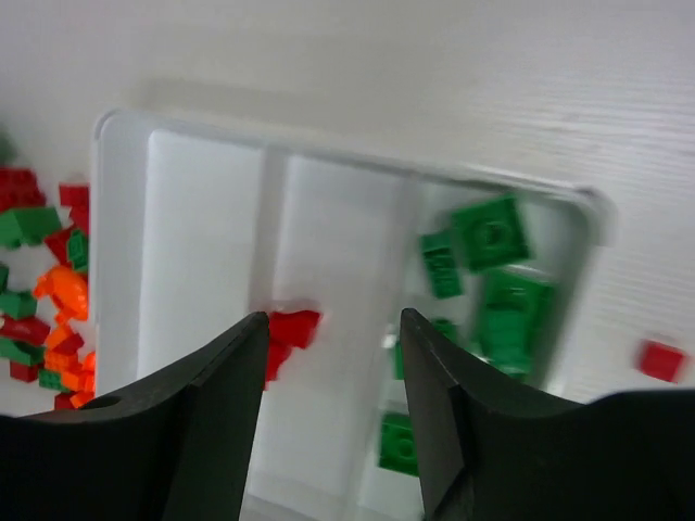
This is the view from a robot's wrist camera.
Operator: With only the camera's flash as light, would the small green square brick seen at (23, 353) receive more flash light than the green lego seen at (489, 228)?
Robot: No.
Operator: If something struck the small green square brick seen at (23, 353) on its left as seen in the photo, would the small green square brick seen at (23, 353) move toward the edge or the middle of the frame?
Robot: The middle.
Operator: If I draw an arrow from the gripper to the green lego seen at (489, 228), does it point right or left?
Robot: Right.
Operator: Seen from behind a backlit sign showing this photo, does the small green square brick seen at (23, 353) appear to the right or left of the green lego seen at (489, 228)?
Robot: Right.
